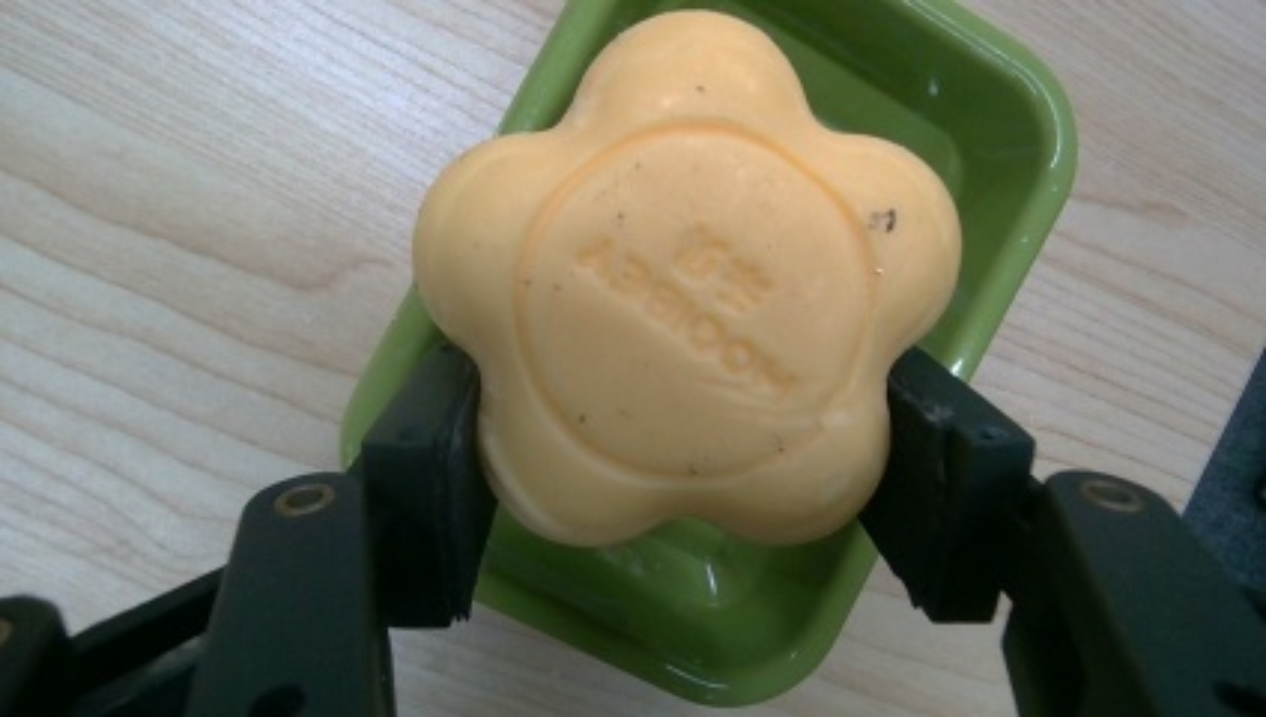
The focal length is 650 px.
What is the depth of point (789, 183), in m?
0.07
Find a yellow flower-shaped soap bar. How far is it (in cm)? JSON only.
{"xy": [688, 252], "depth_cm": 7.0}
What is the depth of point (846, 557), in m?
0.12
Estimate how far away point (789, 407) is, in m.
0.07
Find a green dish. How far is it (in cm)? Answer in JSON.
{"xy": [709, 610], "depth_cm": 13.4}
